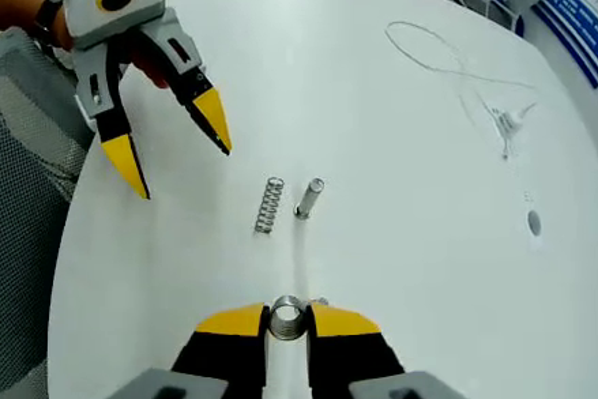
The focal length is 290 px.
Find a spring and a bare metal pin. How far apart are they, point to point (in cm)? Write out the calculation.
Spring: at (273, 194), depth ≈ 26.3 cm
Bare metal pin: at (303, 211), depth ≈ 25.6 cm
Offset in the image plane ≈ 3.1 cm
Depth offset = 26.3 - 25.6 = 0.7 cm
Straight-line distance = √(offset in the image plane² + depth offset²) = √(3.1² + 0.7²) = 3.2 cm
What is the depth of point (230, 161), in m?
0.284
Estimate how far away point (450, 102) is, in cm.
39.4
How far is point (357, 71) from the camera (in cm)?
38.5
